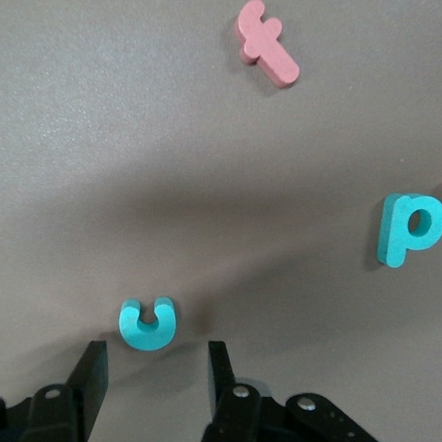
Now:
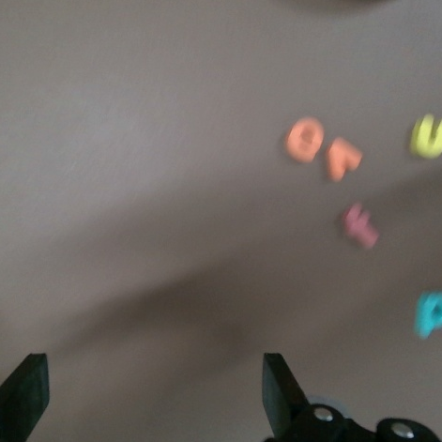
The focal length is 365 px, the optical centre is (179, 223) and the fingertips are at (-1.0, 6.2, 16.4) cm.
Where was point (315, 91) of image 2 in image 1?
out of view
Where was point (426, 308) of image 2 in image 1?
[396, 219]
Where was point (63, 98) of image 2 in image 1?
out of view
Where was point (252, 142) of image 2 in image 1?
out of view
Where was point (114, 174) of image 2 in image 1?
out of view
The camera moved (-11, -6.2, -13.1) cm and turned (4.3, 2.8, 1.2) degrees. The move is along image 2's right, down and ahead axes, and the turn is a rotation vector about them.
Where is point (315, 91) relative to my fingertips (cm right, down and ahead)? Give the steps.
Same point in image 1: out of view, so can't triangulate
Depth by eye ≈ 26.4 cm
Right of the camera ≈ 10.0 cm
Down from the camera ≈ -9.7 cm
From the fingertips = (right, down, depth) − fingertips = (10.0, -9.7, 26.4) − (-1.0, 6.2, 16.4) = (11.0, -15.9, 10.0) cm
Between the fingers? no
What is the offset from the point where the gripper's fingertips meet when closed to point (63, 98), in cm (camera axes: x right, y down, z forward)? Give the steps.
Same point in image 1: out of view, so can't triangulate
Depth by eye ≈ 24.6 cm
Right of the camera = (x − centre x) × depth / focal length = (63 − 179) × 24.6 / 365 = -7.8 cm
Down from the camera = (y − centre y) × depth / focal length = (98 − 223) × 24.6 / 365 = -8.4 cm
From the fingertips = (right, down, depth) − fingertips = (-7.8, -8.4, 24.6) − (-1.0, 6.2, 16.4) = (-6.8, -14.6, 8.2) cm
Between the fingers? no
